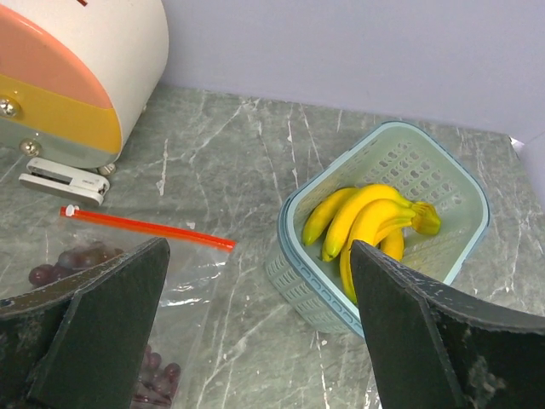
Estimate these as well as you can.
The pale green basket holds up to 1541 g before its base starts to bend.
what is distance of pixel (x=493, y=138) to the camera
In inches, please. 32
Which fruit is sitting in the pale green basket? Bananas
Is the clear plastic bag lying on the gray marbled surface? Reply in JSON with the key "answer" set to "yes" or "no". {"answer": "yes"}
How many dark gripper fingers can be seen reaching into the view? Two
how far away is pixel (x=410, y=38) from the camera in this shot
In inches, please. 22
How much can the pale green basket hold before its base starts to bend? 1541 g
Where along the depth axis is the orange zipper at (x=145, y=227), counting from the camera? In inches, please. 14
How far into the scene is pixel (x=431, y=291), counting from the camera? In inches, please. 4
